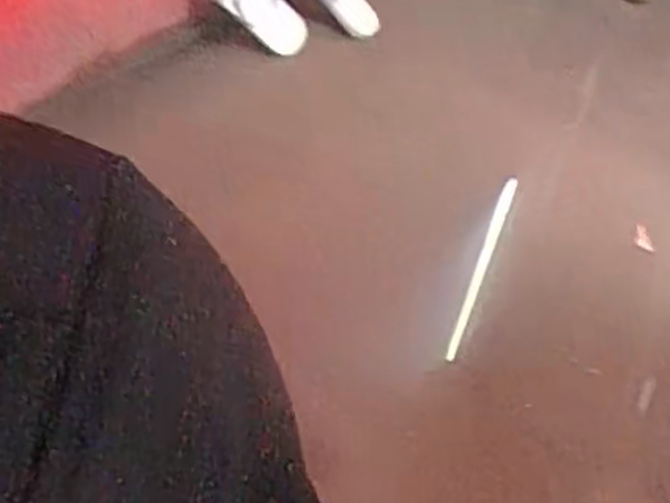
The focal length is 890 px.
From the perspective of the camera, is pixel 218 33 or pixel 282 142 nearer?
pixel 218 33

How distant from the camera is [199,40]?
1404 mm

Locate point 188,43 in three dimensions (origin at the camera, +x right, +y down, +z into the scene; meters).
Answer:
(-0.226, -0.322, 1.395)

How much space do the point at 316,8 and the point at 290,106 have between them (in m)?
0.17

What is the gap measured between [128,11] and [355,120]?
43.2 centimetres

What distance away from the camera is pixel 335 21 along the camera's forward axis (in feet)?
4.78

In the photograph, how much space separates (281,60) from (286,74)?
0.103 ft

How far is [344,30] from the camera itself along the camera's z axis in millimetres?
1468

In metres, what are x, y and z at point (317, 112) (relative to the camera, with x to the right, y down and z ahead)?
(-0.029, -0.237, 1.523)

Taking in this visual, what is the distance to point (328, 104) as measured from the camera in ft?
4.96

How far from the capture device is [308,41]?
145.2cm

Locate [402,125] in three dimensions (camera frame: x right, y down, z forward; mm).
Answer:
(123, -227, 1598)

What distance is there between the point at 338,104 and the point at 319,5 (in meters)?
0.17

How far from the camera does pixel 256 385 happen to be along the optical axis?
275 mm

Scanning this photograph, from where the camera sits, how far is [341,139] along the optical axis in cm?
157.6

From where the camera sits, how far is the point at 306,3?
1.42 metres

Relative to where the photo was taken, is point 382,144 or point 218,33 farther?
point 382,144

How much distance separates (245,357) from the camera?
26.8 centimetres

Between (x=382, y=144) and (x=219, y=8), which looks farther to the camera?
(x=382, y=144)

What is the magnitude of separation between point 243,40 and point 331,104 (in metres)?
0.19

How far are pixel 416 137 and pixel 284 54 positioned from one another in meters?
0.33
